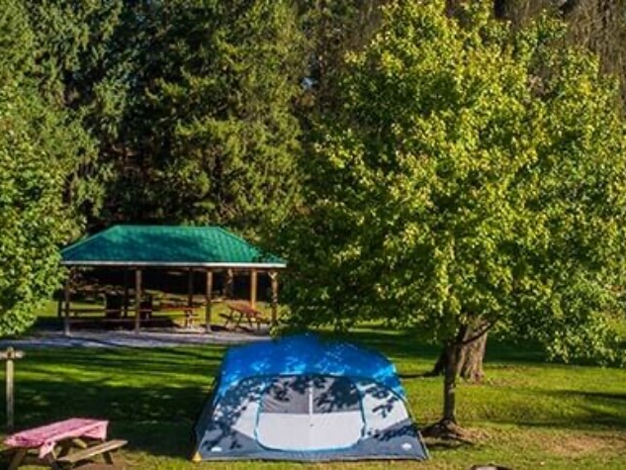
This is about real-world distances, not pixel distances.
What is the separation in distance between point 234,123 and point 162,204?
4.25m

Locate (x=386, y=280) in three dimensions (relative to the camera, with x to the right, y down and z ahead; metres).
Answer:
(0.92, 0.57, 13.91)

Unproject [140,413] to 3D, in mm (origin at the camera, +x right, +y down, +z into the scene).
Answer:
(-2810, 2907, 18090)

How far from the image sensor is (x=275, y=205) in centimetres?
4036

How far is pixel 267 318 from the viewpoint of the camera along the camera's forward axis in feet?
116

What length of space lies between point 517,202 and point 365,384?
3.08 metres

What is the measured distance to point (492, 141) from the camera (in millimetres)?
14369

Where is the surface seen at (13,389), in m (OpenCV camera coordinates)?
(-5.23, 2.69, 19.36)

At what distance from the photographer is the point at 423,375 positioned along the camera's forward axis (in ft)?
73.7

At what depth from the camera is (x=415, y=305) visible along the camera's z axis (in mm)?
13965

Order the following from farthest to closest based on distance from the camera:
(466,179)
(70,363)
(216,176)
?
1. (216,176)
2. (70,363)
3. (466,179)

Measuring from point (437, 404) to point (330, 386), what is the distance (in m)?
4.77

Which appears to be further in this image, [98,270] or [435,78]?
[98,270]

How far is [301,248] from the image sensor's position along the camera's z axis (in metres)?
15.1

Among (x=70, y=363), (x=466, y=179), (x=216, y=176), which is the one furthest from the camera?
(x=216, y=176)

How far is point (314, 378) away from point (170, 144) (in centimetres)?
3010

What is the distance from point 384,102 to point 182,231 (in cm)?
1946

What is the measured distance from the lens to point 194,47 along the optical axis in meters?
44.0

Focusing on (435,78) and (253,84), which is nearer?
(435,78)

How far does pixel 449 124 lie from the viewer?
1409cm

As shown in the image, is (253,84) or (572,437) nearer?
(572,437)

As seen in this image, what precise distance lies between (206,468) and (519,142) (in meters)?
5.66

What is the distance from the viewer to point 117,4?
150ft
